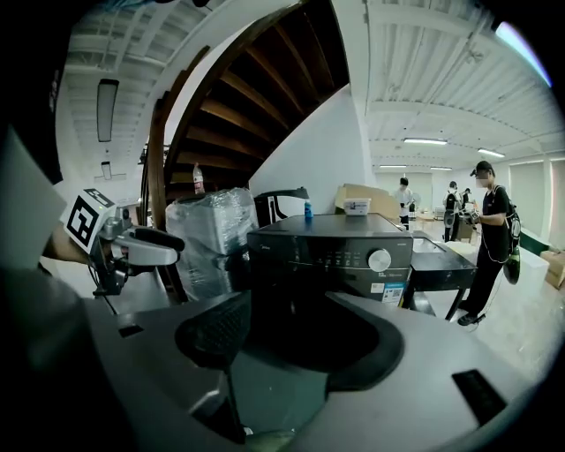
**Question:** What's the difference between how far the spot at (202, 155) is and how far the spot at (174, 210) is from the camera? Give it in meters. Format: JSON
**Answer:** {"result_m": 0.47}

**Question:** Quick sanity check: the plastic-wrapped appliance at (207, 230) more than 1.2 m out from the camera? Format: JSON
**Answer:** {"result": false}

**Question:** How much distance separates the camera from the black washing machine at (326, 256)? Give it in meters. Format: JSON
**Answer:** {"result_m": 0.39}

**Question:** distance camera the spot at (365, 158)
Give it in meters. Format: JSON
**Answer:** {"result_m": 1.56}

**Question:** checking depth order, the spot at (388, 150) or the spot at (307, 176) nearer the camera? Format: JSON
**Answer:** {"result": "spot at (307, 176)"}

**Question:** How far is the spot at (309, 234) from me, looking through this camera? Give it in meters. Format: JSON
**Answer:** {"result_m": 0.43}

